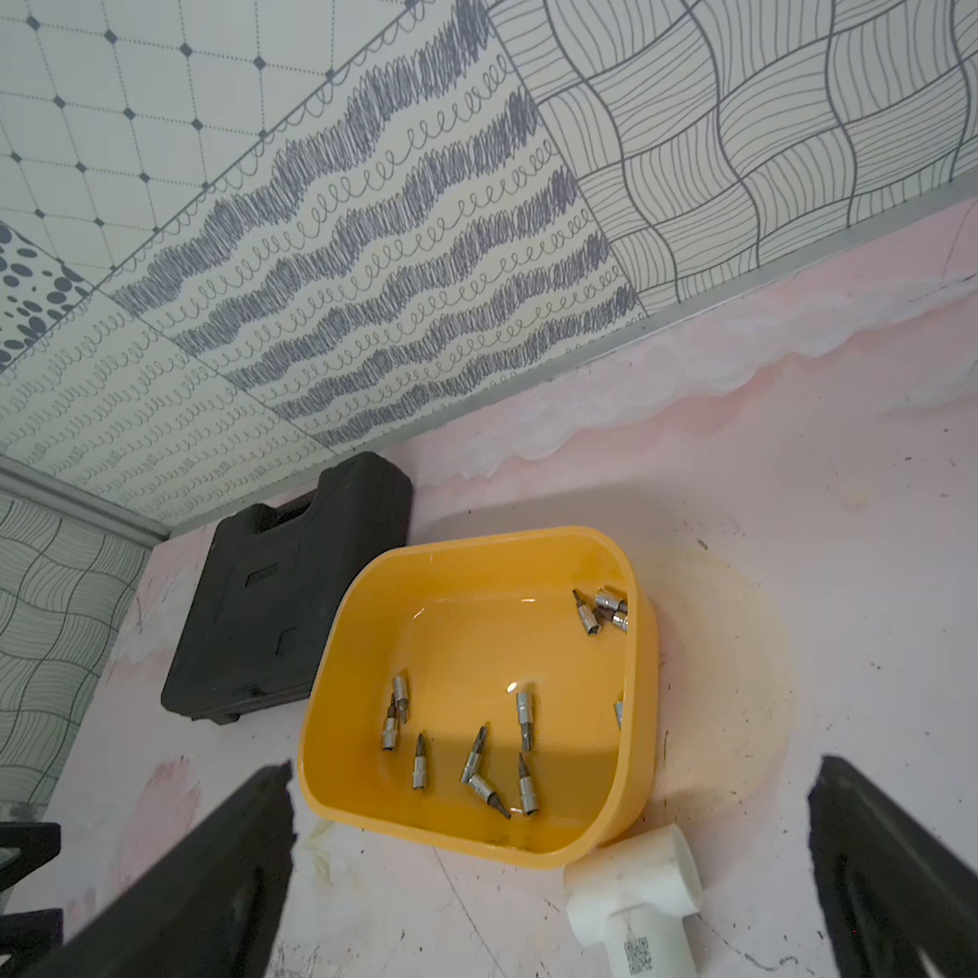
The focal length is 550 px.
To reach the shallow yellow plastic storage box at 462,613 in this image, which way should the white fitting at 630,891 go vertically?
A. up B. down
A
Seen from the camera, does the shallow yellow plastic storage box at 462,613 appear farther or closer than the white fitting?
A. farther B. closer
A
In this wrist-camera shot, is the shallow yellow plastic storage box at 462,613 to the right or the left of the white fitting?
A. right B. left
B
